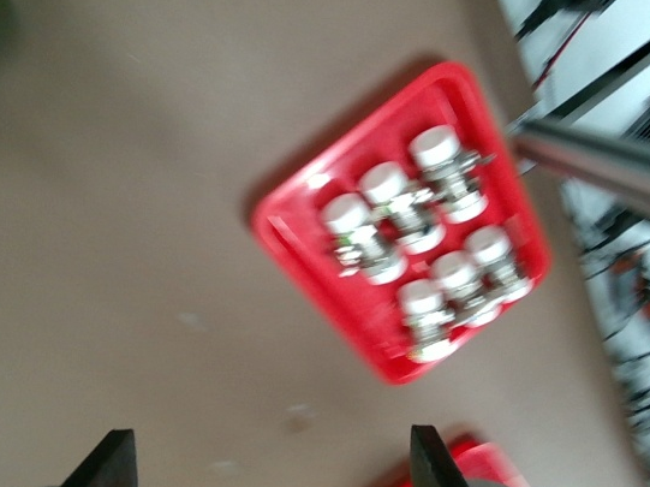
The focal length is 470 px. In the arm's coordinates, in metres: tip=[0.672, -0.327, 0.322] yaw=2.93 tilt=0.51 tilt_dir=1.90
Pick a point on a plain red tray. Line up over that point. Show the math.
Plain red tray: at (443, 98)
Where the gripper would land: (195, 163)
Offset right in the image ~ 0.254 m
Offset up in the image ~ 0.041 m
Image right, in the arm's axes = (cos(yaw), sin(yaw)) = (cos(2.93), sin(2.93)) = (-0.978, 0.210)
Image up, in the arm's axes = (-sin(yaw), cos(yaw)) = (-0.210, -0.978)
Move = offset right * image right + offset up * image up = 0.254 * (-0.978, 0.210) + 0.041 * (-0.210, -0.978) = (-0.257, 0.013) m
Goal = tip + move = (0.672, -0.327) + (-0.257, 0.013) = (0.415, -0.314) m
Length of the move = sqrt((-0.257)**2 + 0.013**2) = 0.257 m
Lined up already (within 0.02 m)? 0.257 >= 0.02, so no
